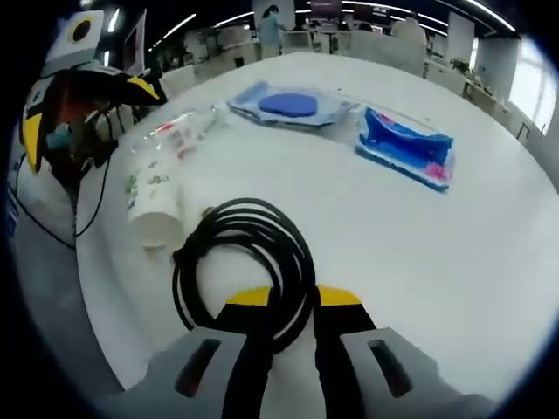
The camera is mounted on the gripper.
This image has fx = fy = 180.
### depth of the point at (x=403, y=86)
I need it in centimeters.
38.9

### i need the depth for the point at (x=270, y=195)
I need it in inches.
6.9

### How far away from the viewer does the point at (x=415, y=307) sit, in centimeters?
10.0

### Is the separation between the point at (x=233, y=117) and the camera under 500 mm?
yes

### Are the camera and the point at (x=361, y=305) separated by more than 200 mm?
no

